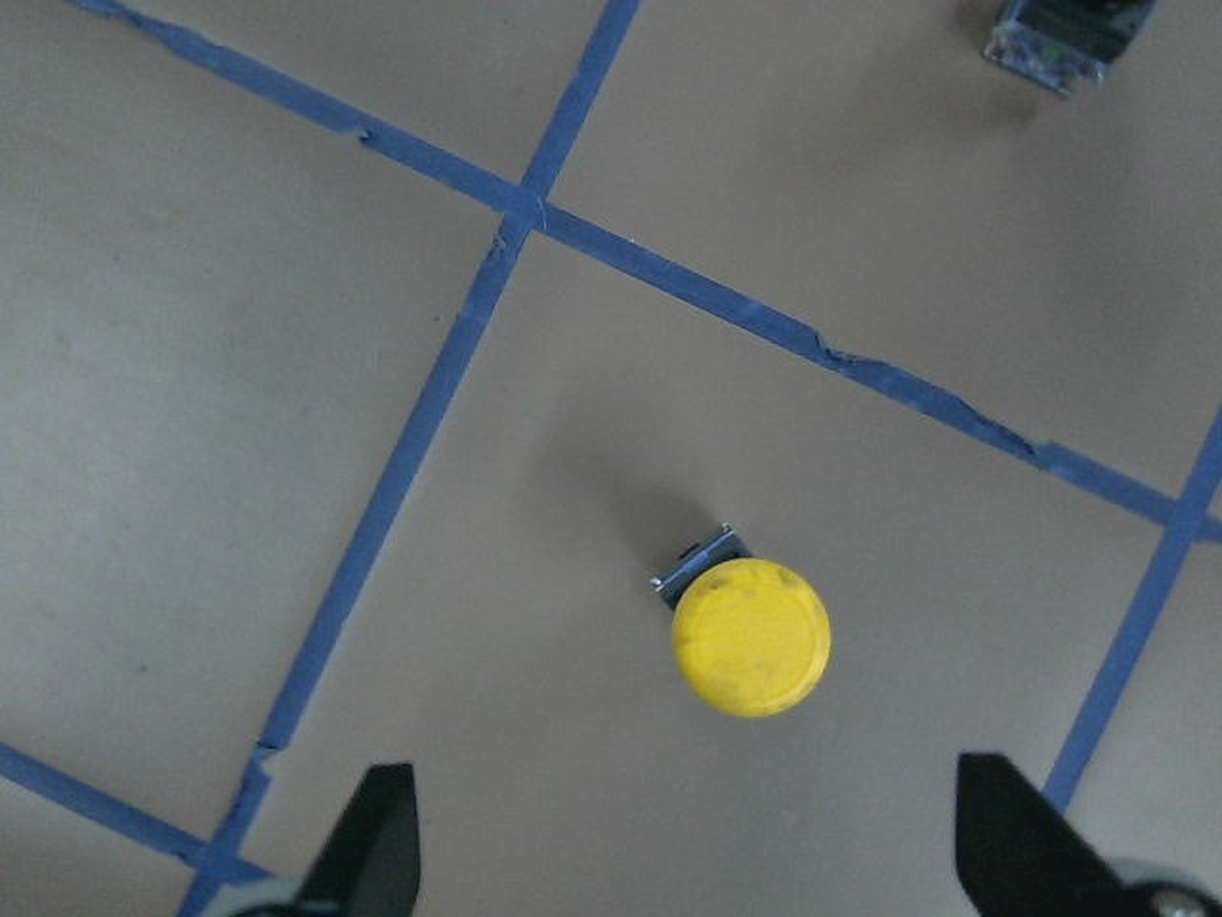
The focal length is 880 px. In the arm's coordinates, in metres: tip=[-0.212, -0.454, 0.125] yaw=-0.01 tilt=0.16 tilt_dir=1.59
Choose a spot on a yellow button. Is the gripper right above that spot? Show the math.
Yellow button: at (753, 629)
Going straight down, the gripper lands at: (656, 666)
Offset right in the image ≈ 0.021 m
Offset up in the image ≈ 0.021 m
Image right, in the arm's axes = (cos(yaw), sin(yaw)) = (cos(-0.01), sin(-0.01)) = (1.000, -0.010)
Image up, in the arm's axes = (-sin(yaw), cos(yaw)) = (0.010, 1.000)
Move = offset right · image right + offset up · image up = 0.021 · (1.000, -0.010) + 0.021 · (0.010, 1.000) = (0.021, 0.021) m
New position = tip + move = (-0.212, -0.454) + (0.021, 0.021) = (-0.191, -0.433) m
Length of the move = √(0.021² + 0.021²) = 0.030 m
Lined up (within 0.02 m)? 0.030 ≥ 0.02, so no
